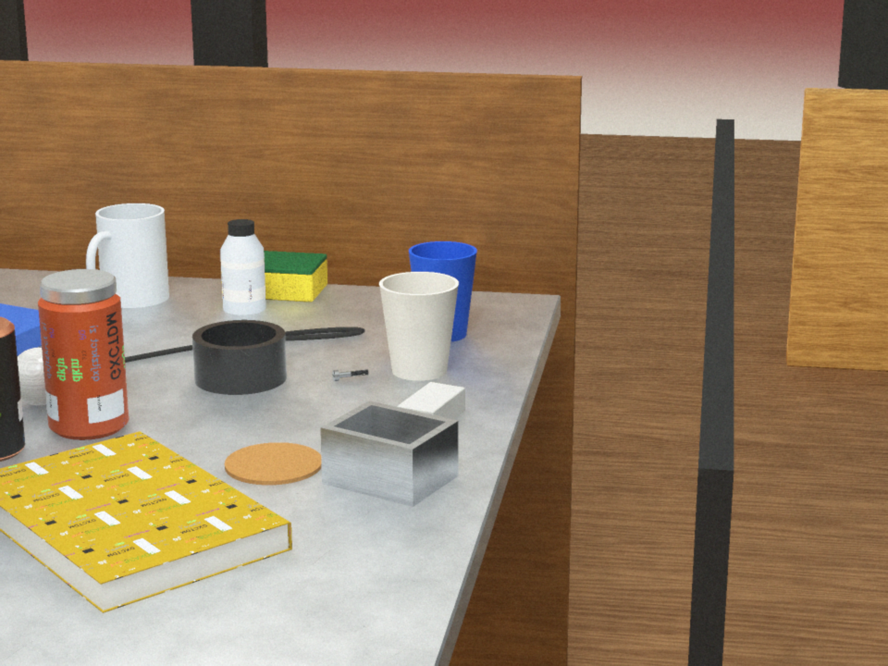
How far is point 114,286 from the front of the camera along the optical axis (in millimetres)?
1512

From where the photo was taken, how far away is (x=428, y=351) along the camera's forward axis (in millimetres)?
1668

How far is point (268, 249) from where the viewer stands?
2093 mm

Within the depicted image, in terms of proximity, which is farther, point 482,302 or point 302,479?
point 482,302

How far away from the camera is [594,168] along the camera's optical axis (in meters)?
5.490

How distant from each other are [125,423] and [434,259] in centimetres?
39.0

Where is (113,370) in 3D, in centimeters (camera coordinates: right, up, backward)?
(-30.6, -3.5, -152.1)

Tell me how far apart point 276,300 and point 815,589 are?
1.166m

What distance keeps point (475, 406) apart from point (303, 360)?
0.225m

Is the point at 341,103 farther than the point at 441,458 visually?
Yes

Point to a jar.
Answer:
(83, 353)

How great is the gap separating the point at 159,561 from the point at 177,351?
0.544 m

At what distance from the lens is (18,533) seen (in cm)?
132.1

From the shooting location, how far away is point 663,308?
405.6cm

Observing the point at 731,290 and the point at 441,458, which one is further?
the point at 441,458

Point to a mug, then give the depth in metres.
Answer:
(132, 252), 1.891 metres

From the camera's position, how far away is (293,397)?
5.370ft

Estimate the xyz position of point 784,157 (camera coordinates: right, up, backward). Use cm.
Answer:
(116.9, 60.1, -564.3)

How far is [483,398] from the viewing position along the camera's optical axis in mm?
1633
